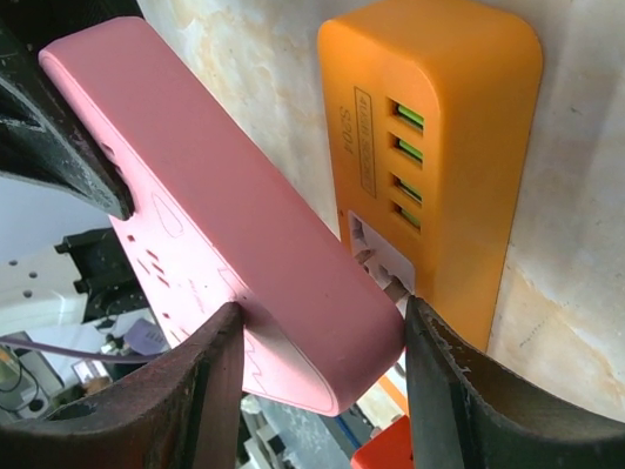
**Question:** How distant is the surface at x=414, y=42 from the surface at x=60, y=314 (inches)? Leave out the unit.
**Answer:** 18.5

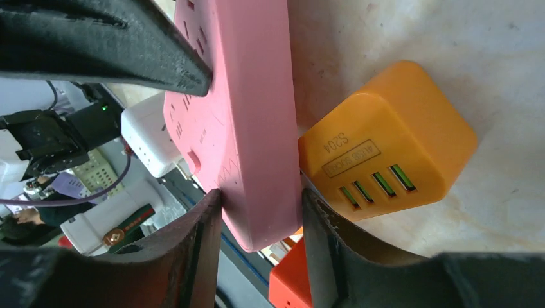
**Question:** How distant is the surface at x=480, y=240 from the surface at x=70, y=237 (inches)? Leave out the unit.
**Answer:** 22.1

